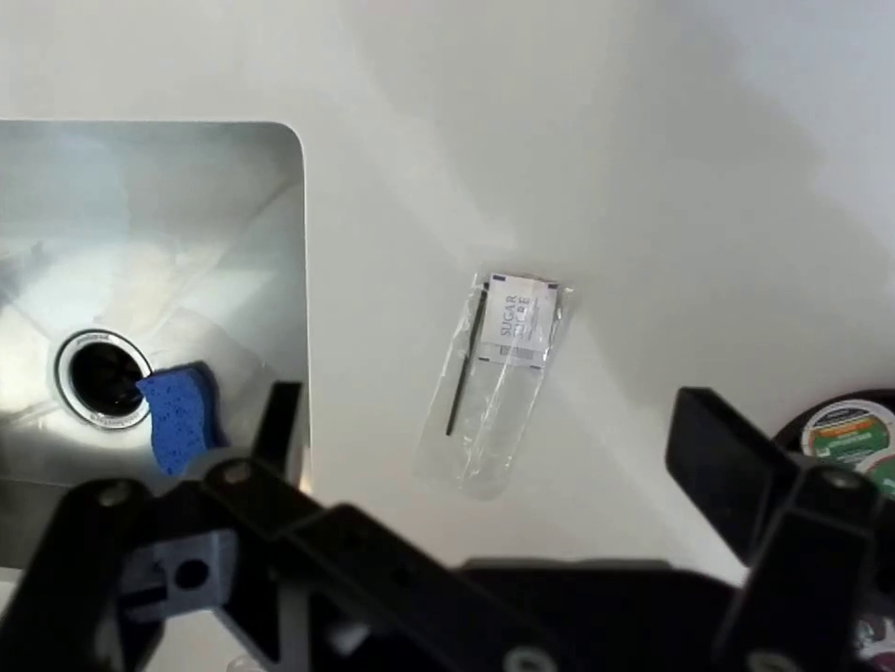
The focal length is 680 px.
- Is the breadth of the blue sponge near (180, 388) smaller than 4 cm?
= nope
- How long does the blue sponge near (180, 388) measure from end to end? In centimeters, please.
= 10.0
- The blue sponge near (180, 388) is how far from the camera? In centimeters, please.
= 72.2
